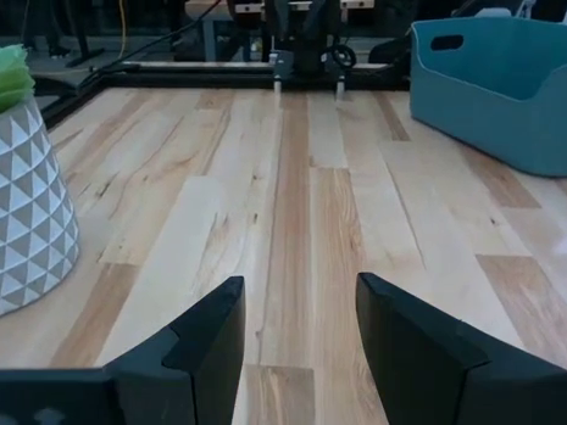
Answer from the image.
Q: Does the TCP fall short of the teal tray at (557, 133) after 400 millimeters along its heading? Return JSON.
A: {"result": false}
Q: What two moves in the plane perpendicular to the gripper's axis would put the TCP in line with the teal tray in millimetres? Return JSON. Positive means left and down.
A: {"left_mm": -283, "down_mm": -7}
